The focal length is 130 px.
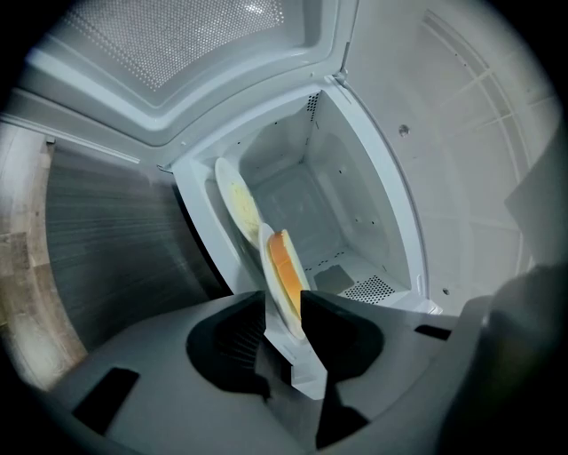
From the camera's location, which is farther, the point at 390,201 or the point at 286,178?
the point at 286,178

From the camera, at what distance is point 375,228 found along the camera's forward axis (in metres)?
0.206

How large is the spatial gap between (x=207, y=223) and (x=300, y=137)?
0.222 meters

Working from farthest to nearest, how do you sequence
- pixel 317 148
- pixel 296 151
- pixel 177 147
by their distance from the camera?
pixel 296 151
pixel 317 148
pixel 177 147

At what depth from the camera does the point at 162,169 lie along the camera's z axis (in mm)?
116

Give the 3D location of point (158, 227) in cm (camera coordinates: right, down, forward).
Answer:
(-12.8, 0.1, 10.8)

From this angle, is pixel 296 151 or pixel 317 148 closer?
pixel 317 148

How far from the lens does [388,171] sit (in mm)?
117

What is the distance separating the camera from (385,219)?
5.64 inches

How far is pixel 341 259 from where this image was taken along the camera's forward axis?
0.326 m

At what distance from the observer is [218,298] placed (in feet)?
0.467

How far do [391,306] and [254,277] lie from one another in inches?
7.30

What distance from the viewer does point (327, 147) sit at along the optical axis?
0.201 m

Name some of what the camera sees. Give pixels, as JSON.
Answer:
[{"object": "round white plate", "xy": [278, 289]}, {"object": "food", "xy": [284, 271]}]

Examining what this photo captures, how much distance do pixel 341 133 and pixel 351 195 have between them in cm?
13.5

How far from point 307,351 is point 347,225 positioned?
285 millimetres

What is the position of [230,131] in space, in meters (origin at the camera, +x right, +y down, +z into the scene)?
(-0.058, -0.105, 0.124)

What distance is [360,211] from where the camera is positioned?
0.794 feet
